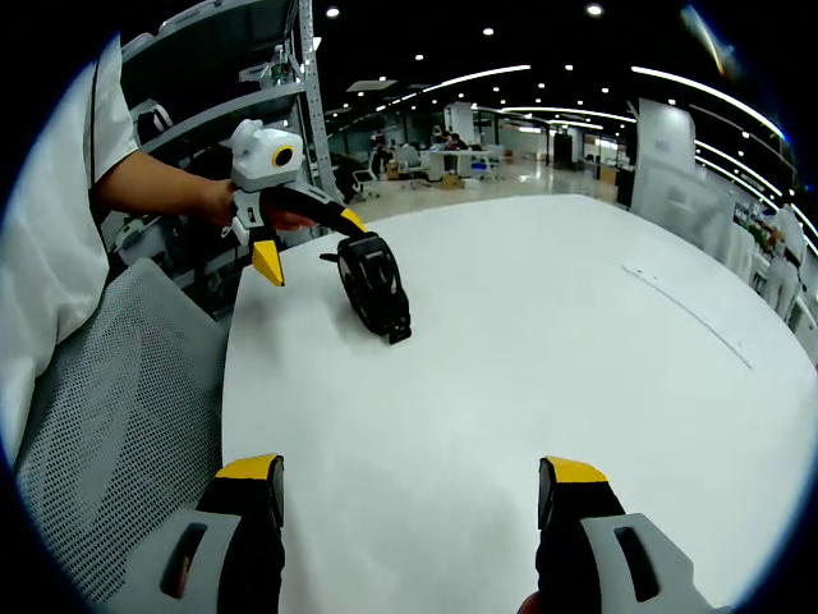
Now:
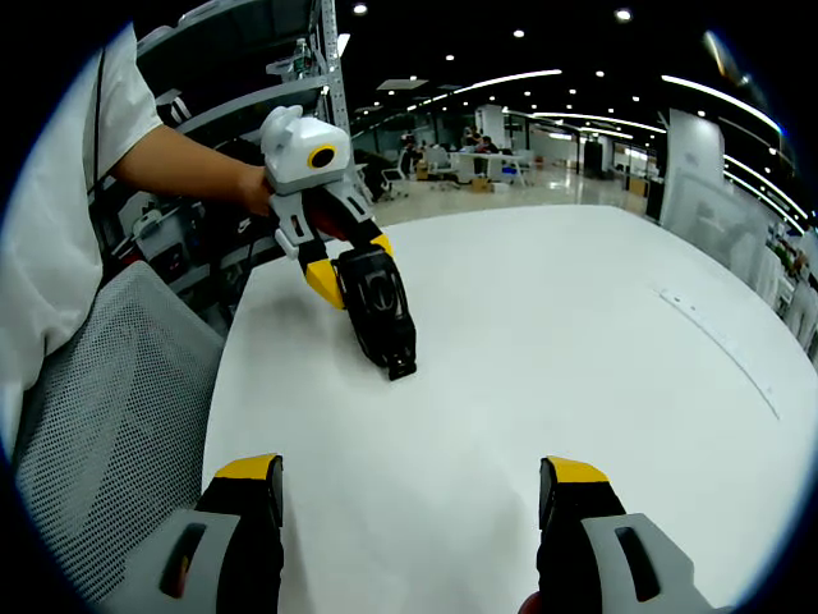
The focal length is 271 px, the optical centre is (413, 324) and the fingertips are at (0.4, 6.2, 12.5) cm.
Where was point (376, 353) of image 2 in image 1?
[376, 322]
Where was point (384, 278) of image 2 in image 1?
[381, 257]
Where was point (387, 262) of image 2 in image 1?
[383, 245]
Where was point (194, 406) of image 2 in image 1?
[203, 397]
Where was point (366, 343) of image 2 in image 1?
[366, 314]
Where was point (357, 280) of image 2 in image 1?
[358, 260]
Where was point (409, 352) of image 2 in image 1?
[404, 319]
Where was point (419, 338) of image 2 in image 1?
[411, 309]
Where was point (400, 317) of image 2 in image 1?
[395, 291]
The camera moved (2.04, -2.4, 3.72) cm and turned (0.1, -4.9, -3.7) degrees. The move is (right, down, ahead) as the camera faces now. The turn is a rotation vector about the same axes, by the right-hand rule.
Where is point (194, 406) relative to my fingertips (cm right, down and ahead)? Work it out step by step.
Match in image 1: (203, 397)
Lens distortion: too large to triangulate
Estimated depth ≈ 21.0 cm
Right of the camera ≈ -23.2 cm
Down from the camera ≈ 8.6 cm
Offset = (right, down, depth) - fingertips = (-23.2, 8.6, 21.0) - (0.4, 6.2, 12.5) = (-23.6, 2.4, 8.5) cm
Between the fingers? no
